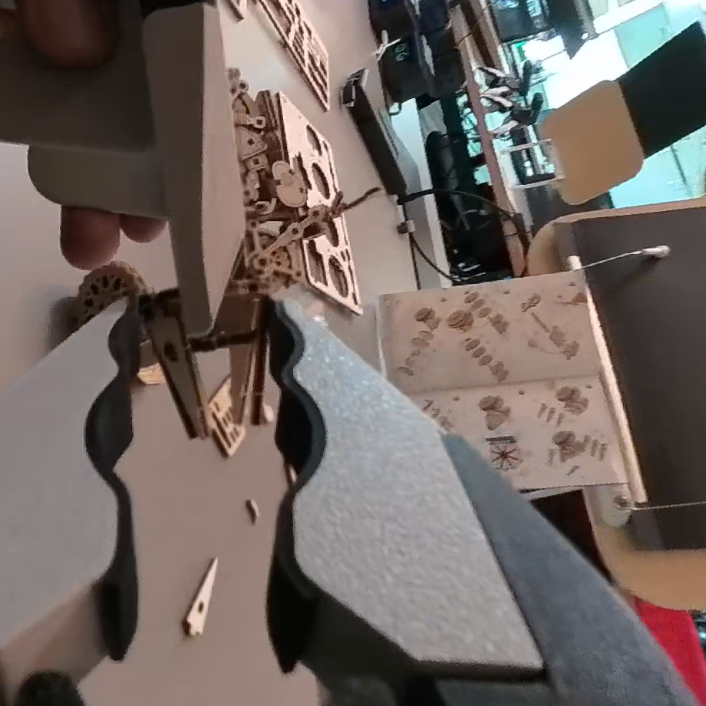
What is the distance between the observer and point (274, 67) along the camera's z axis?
49.0 centimetres

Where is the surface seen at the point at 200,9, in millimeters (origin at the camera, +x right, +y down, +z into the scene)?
(-31, -66, 115)

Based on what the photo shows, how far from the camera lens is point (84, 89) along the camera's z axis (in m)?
0.125

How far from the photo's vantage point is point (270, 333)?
0.132 m

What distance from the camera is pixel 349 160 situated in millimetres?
619

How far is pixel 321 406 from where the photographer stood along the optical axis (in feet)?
0.326

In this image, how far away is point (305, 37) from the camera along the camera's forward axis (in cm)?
56.8

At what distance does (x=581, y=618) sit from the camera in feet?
0.244

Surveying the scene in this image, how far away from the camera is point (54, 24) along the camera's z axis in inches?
4.61

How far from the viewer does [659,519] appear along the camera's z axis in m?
0.535
